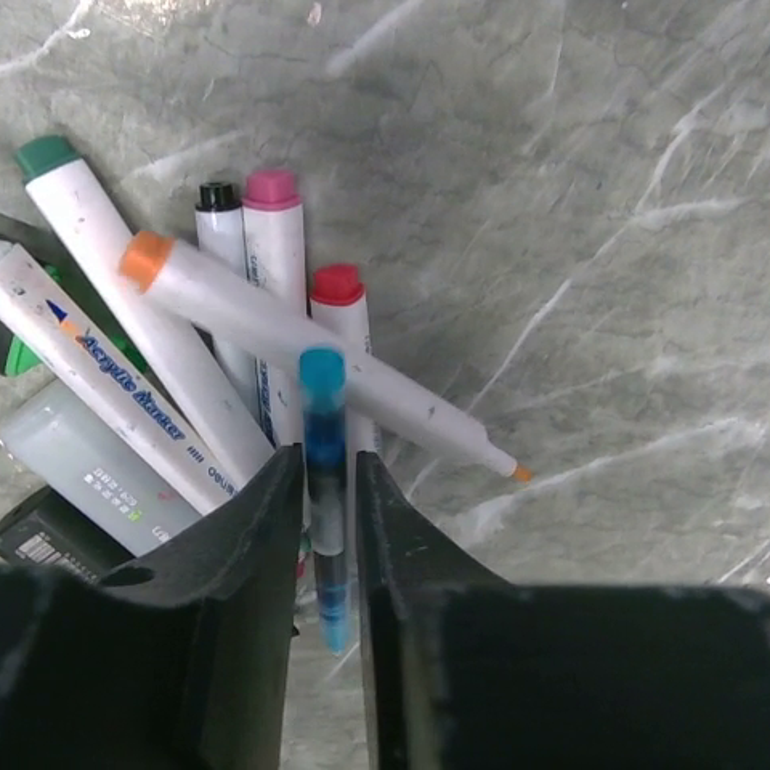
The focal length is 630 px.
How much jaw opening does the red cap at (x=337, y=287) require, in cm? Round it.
It's about 1 cm across.
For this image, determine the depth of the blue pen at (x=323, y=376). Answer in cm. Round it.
Looks like 12 cm.
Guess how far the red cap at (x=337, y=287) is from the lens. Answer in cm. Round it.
15 cm from the camera.
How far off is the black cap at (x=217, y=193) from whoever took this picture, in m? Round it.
It's 0.13 m away.
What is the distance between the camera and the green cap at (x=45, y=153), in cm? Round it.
Roughly 12 cm from the viewpoint.
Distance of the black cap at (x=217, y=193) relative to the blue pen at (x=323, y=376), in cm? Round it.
Roughly 5 cm.
